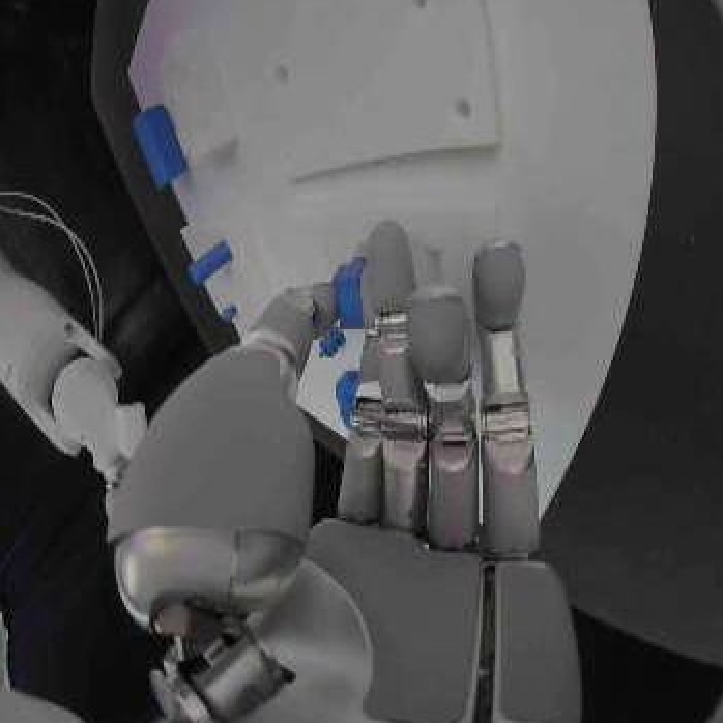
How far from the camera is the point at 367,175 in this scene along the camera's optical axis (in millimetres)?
112

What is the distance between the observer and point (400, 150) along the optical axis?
9.3cm

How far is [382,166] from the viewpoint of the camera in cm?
10.6

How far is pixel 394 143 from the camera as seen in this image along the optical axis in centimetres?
9.3

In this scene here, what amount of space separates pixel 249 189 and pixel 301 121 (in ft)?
0.228

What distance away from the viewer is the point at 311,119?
107 mm

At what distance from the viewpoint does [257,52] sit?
3.82 inches

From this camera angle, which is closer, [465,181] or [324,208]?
[465,181]

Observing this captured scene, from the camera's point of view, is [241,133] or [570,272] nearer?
[570,272]

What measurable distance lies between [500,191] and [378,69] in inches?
2.12

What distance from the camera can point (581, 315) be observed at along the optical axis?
0.284 ft

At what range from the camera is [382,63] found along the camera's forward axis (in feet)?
0.254

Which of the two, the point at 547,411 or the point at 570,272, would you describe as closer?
the point at 570,272

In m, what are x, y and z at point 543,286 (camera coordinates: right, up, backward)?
(0.067, 0.022, -0.092)

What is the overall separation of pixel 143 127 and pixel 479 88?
24.0 centimetres

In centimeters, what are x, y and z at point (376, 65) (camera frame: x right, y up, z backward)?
(0.7, 8.2, -7.9)

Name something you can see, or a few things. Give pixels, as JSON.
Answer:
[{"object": "small blue peg", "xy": [346, 293]}]

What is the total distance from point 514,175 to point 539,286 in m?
0.034
